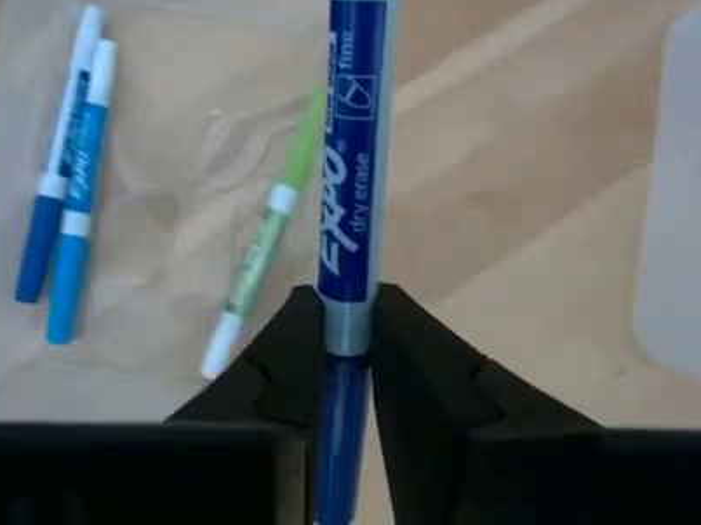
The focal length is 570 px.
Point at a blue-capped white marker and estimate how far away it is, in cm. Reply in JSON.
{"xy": [70, 270], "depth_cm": 24.4}
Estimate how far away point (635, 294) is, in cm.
26.0
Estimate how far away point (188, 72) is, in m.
0.263
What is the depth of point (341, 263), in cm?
8.9
